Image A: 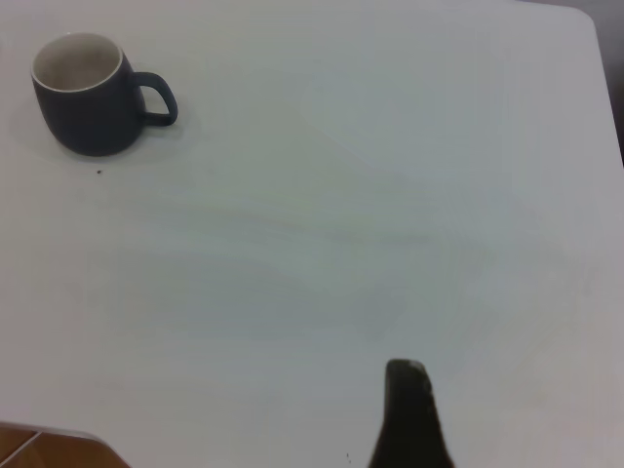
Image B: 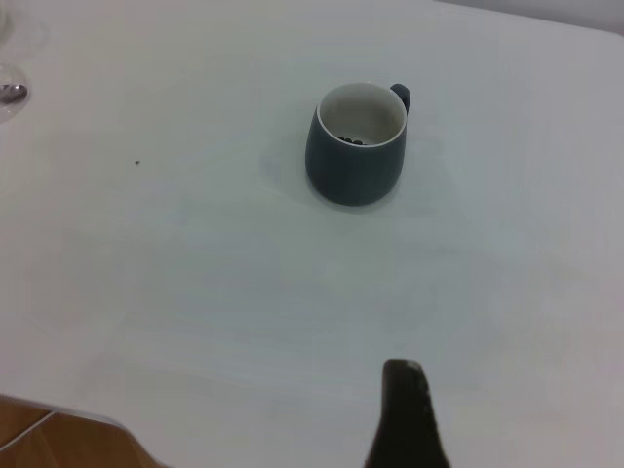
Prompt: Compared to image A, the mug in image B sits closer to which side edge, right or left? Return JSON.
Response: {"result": "right"}

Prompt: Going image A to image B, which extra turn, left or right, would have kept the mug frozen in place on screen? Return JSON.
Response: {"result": "right"}

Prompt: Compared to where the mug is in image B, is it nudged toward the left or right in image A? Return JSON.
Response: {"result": "left"}

